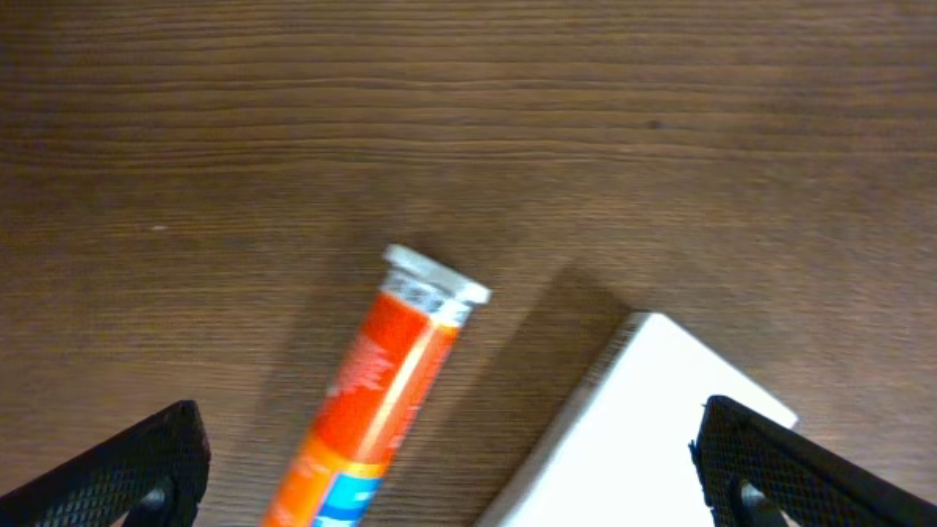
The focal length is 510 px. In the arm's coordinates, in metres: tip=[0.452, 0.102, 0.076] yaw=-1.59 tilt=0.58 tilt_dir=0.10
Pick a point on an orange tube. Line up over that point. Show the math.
Orange tube: at (429, 297)
Going straight down, the gripper lands at: (471, 369)
Error right in the picture ≈ -0.011 m
Error up in the picture ≈ 0.025 m
Picture right, in the arm's axes = (cos(yaw), sin(yaw)) = (cos(-1.59), sin(-1.59)) = (-0.019, -1.000)
Picture up, in the arm's axes = (-sin(yaw), cos(yaw)) = (1.000, -0.019)
Move = error right × picture right + error up × picture up = -0.011 × (-0.019, -1.000) + 0.025 × (1.000, -0.019) = (0.025, 0.011) m
Target = tip + move = (0.452, 0.102) + (0.025, 0.011) = (0.477, 0.113) m
Distance to move = √(0.025² + 0.011²) = 0.027 m
Lined up before the move (within 0.02 m)? 0.027 ≥ 0.02, so no
